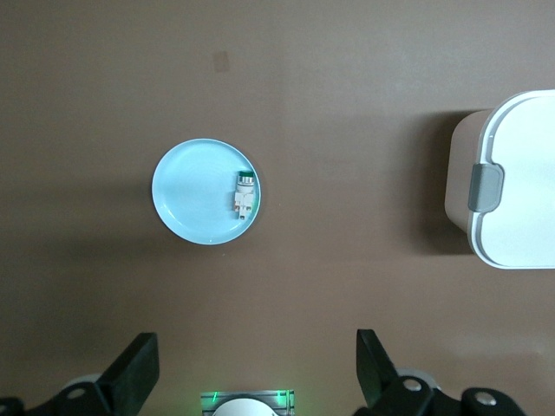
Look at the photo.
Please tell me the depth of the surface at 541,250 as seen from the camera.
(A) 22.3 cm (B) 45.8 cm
B
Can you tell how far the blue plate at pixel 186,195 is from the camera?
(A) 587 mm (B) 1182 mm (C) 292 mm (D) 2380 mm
A
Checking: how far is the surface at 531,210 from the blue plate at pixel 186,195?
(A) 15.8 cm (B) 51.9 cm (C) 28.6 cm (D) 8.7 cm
B
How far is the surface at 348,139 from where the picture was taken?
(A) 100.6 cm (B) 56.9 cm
B
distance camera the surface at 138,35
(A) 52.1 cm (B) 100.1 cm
A
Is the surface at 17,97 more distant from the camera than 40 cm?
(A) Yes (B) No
A
